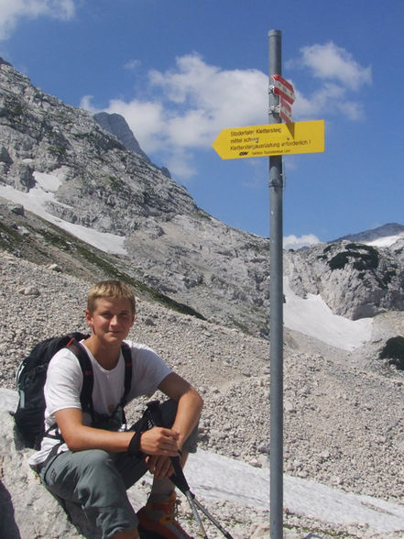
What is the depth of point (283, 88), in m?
5.199
